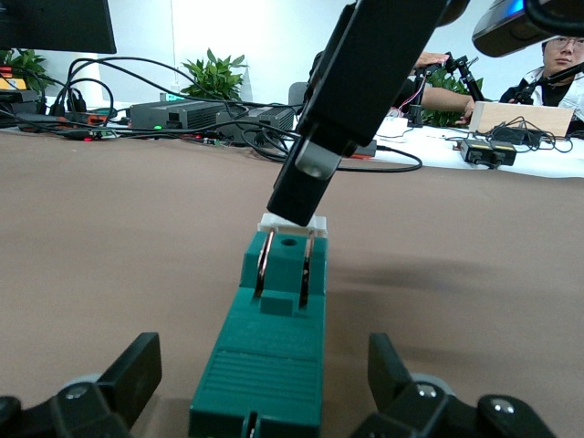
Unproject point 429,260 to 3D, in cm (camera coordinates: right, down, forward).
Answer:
(10.8, 3.0, 28.2)

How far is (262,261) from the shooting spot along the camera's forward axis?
0.178m

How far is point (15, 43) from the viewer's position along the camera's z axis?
0.740 m

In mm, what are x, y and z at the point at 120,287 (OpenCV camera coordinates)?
(-110, 41, 222)

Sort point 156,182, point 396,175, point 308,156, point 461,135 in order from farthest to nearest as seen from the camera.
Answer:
point 461,135, point 396,175, point 156,182, point 308,156

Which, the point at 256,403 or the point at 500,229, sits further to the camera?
the point at 500,229

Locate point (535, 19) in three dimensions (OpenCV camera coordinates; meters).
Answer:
(0.118, -0.100, 0.173)

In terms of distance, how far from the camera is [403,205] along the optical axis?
0.401 metres

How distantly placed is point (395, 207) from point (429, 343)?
22.0cm

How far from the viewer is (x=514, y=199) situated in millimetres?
448

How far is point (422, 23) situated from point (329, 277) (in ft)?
0.553

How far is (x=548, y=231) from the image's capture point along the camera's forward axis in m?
0.357

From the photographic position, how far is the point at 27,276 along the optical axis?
8.95 inches

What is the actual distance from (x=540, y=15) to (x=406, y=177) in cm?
35.2

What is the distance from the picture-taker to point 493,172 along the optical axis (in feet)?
1.871

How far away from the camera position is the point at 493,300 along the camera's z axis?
23.5cm

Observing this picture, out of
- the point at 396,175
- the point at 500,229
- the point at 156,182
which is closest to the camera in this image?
the point at 500,229

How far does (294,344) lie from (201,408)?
4.2 cm

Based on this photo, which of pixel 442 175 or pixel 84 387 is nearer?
pixel 84 387

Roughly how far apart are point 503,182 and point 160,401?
546 mm

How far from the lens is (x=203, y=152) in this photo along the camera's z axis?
579mm

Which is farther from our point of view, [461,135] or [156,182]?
[461,135]
